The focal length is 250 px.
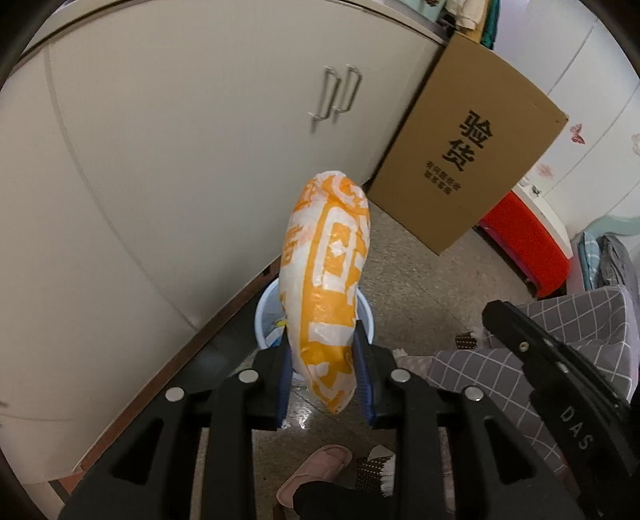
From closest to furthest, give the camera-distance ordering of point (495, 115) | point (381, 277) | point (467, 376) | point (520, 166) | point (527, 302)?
point (467, 376)
point (495, 115)
point (520, 166)
point (381, 277)
point (527, 302)

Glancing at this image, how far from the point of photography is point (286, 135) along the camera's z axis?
0.34 m

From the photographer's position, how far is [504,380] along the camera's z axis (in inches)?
8.93

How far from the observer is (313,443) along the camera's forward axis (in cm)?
56.2

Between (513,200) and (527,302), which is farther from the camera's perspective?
(527,302)

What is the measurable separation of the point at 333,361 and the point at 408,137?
0.87 m

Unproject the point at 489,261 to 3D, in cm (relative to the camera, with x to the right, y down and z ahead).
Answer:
(90.1, -3.4, 110.1)

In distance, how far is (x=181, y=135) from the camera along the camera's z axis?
0.19 m

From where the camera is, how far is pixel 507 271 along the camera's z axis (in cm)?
111.3

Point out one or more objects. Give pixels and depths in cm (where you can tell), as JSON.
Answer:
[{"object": "beige cabinet", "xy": [180, 159], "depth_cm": 21.0}, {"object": "floor", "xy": [300, 416], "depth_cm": 59.3}, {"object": "pale blue round plastic bin", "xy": [366, 320]}, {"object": "crumpled orange-and-white plastic bag", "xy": [326, 280], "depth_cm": 10.4}, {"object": "cabinet handles", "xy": [331, 95], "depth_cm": 30.5}]

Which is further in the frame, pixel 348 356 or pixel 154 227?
pixel 154 227

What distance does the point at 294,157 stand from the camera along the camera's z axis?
40.4cm

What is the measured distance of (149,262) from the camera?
0.876ft

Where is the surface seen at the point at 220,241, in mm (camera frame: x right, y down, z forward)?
(-176, -45, 403)

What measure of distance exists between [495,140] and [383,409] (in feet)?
2.74

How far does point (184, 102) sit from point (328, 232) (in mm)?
193

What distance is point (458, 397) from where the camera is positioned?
6.4 cm

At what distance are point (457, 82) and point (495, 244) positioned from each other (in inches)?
39.84
